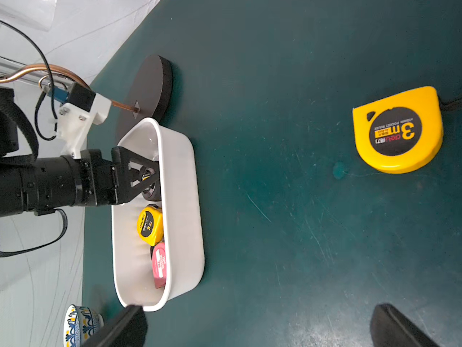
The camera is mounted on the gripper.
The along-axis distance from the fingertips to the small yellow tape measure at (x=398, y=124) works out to 5 in.
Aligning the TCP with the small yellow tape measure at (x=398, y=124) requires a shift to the right.
